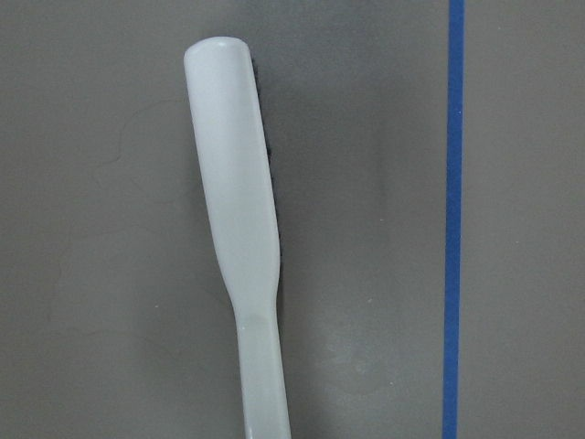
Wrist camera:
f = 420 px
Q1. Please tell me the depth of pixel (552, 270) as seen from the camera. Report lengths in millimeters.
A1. 286 mm, roughly.

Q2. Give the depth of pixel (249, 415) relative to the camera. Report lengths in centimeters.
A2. Around 25.6 cm.

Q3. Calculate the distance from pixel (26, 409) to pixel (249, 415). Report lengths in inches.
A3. Somewhere around 7.1 in.

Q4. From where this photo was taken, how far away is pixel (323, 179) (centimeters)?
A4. Somewhere near 29.0 cm.

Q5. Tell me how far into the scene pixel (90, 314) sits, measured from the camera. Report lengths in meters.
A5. Around 0.304 m.

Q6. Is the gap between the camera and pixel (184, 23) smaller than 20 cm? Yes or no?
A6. No

